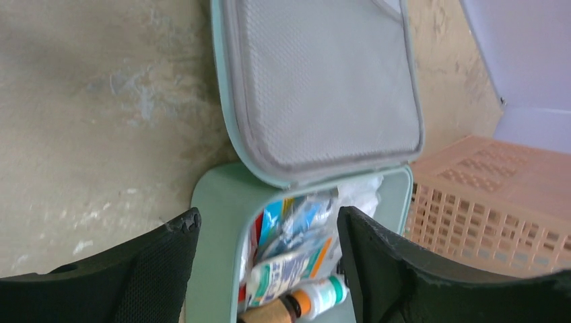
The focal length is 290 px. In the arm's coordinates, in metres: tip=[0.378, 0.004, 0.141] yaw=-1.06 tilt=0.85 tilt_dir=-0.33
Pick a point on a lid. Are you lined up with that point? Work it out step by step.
Lid: at (323, 81)
Going straight down, the gripper lands at: (180, 157)
Gap right in the image ≈ 0.095 m
Gap up in the image ≈ 0.061 m
Image right, in the arm's axes = (cos(yaw), sin(yaw)) = (cos(-1.06), sin(-1.06)) = (0.489, -0.872)
Image up, in the arm's axes = (-sin(yaw), cos(yaw)) = (0.872, 0.489)
Move = gap right × image right + gap up × image up = 0.095 × (0.489, -0.872) + 0.061 × (0.872, 0.489) = (0.100, -0.053) m
Goal = tip + move = (0.378, 0.004) + (0.100, -0.053) = (0.478, -0.049) m
Length of the move = √(0.100² + (-0.053)²) = 0.113 m
Lined up (within 0.02 m)? 0.113 ≥ 0.02, so no
